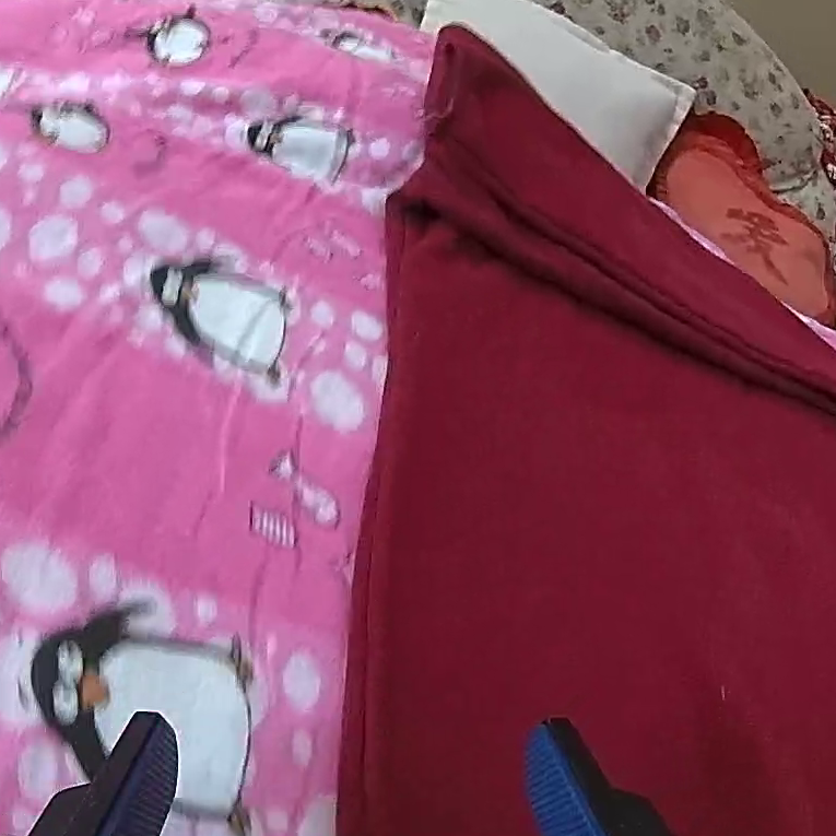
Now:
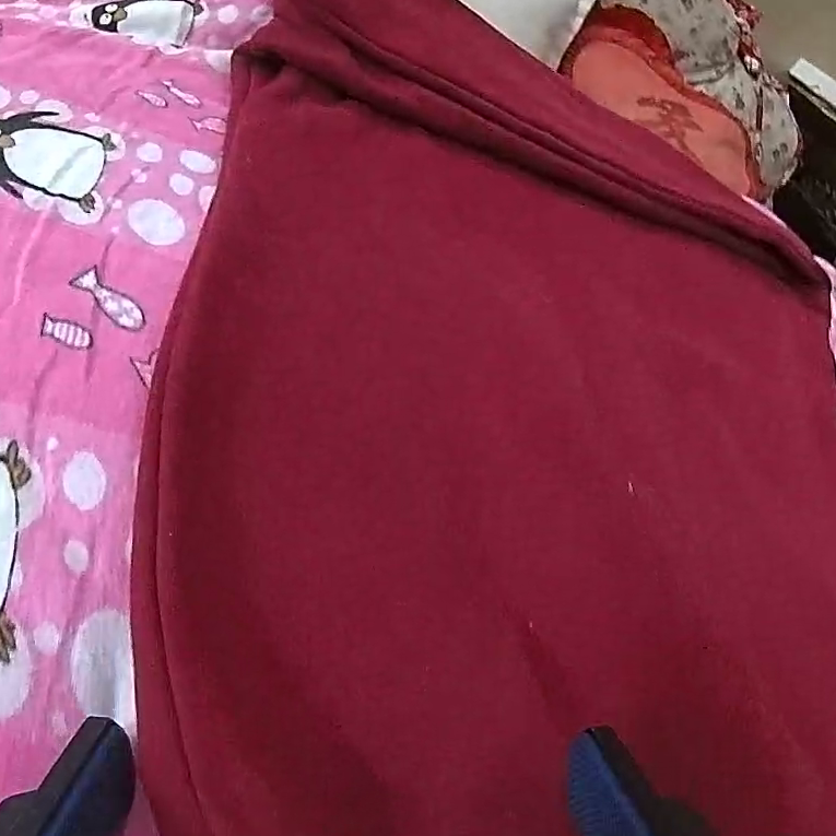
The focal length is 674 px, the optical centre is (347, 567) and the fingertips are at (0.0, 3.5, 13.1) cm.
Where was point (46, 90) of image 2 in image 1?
[220, 230]
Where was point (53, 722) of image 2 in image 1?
out of view
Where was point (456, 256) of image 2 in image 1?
[594, 441]
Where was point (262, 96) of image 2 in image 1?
[420, 254]
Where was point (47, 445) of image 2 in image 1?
[268, 645]
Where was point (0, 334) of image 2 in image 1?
[212, 525]
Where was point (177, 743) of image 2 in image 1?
out of view
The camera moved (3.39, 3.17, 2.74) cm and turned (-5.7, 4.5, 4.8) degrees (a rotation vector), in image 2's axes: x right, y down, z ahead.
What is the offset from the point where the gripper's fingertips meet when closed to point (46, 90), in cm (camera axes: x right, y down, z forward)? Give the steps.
Same point in image 1: (220, 230)
Lens distortion: too large to triangulate
Depth: about 18.3 cm
Right of the camera: about -11.1 cm
Down from the camera: about -17.5 cm
From the fingertips = (right, down, depth) - fingertips = (-11.1, -17.5, 18.3) - (0.0, 3.5, 13.1) = (-11.1, -21.0, 5.2) cm
Is that point where the fingertips would close? no
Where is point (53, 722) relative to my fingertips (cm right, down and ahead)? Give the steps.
Same point in image 1: out of view, so can't triangulate
Depth: about 11.2 cm
Right of the camera: about -5.4 cm
Down from the camera: about 2.8 cm
From the fingertips = (right, down, depth) - fingertips = (-5.4, 2.8, 11.2) - (0.0, 3.5, 13.1) = (-5.4, -0.7, -1.9) cm
Is that point where the fingertips would close? no
